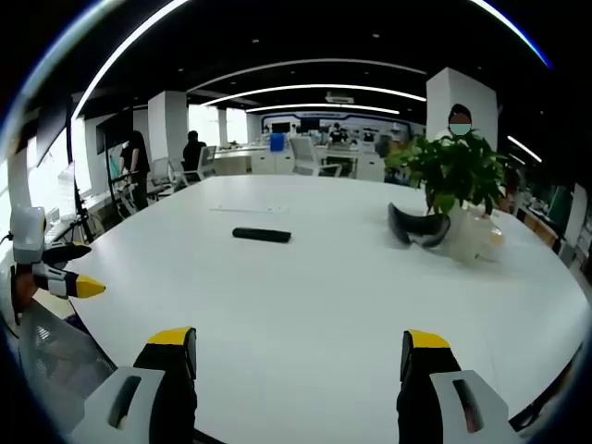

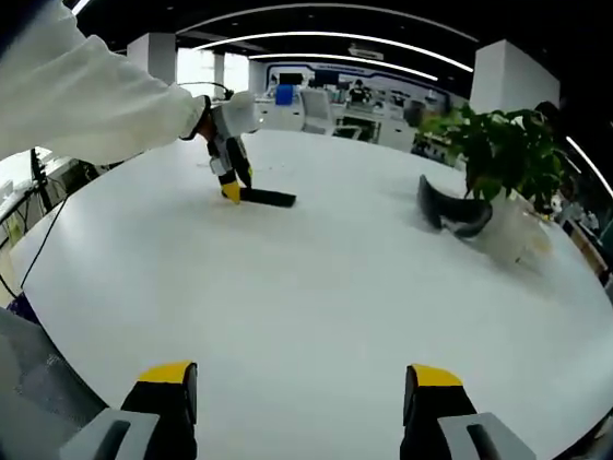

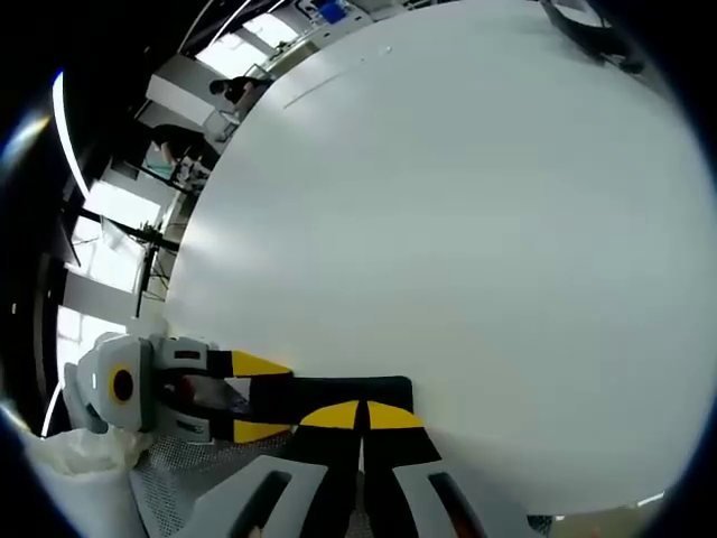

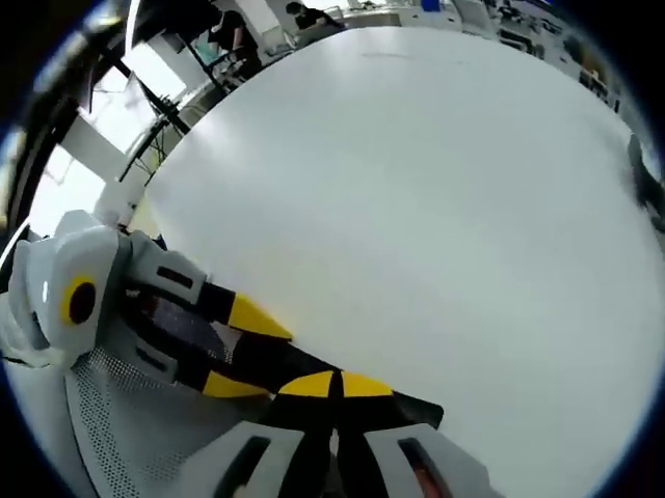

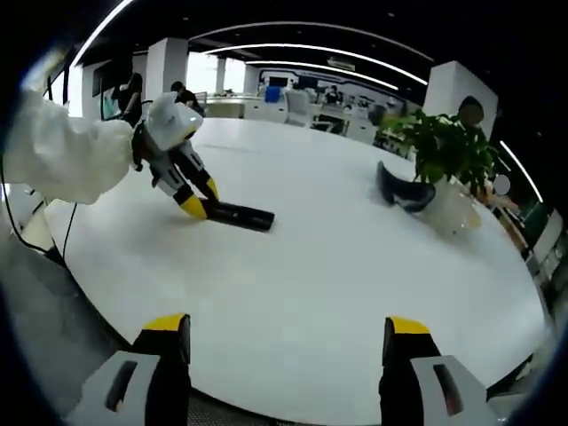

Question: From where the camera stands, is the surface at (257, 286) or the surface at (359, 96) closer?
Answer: The surface at (257, 286)

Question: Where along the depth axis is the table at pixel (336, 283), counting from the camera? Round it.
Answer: 23 cm

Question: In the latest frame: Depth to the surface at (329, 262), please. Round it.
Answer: 26 cm

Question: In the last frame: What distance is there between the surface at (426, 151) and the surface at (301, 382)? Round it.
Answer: 54 cm

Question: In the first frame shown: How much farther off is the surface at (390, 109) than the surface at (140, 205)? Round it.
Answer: 257 cm

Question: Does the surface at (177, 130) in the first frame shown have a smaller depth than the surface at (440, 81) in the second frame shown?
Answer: Yes

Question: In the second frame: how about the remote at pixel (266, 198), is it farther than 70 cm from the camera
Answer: No

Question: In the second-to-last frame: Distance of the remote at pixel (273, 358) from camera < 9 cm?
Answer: No

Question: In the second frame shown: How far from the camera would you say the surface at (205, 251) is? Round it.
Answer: 30 cm

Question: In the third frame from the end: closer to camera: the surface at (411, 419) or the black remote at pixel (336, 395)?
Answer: The surface at (411, 419)

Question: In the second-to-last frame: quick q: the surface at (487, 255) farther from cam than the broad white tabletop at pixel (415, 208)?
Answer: No

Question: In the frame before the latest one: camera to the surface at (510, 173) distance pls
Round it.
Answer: 14 cm

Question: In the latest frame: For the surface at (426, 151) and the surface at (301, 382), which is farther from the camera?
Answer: The surface at (426, 151)

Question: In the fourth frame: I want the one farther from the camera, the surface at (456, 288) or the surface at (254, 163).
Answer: The surface at (254, 163)

